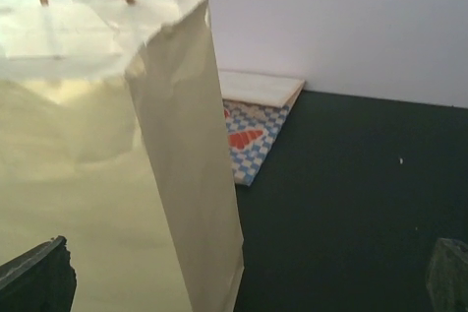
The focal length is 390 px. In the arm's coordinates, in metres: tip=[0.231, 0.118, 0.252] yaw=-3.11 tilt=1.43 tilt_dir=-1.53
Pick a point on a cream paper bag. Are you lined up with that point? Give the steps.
Cream paper bag: at (81, 132)
Spot straight below the gripper: below the picture
Offset right in the picture ≈ -0.070 m
Offset up in the picture ≈ 0.068 m
Picture right, in the arm's axes = (cos(yaw), sin(yaw)) = (cos(-3.11), sin(-3.11)) = (-1.000, -0.032)
Picture up, in the arm's axes = (-sin(yaw), cos(yaw)) = (0.032, -1.000)
Move = offset right × picture right + offset up × picture up = -0.070 × (-1.000, -0.032) + 0.068 × (0.032, -1.000) = (0.072, -0.066) m
New position = tip + move = (0.231, 0.118) + (0.072, -0.066) = (0.303, 0.052) m
Length of the move = √(0.072² + (-0.066)²) = 0.098 m
Lined up (within 0.02 m)? 0.098 ≥ 0.02, so no
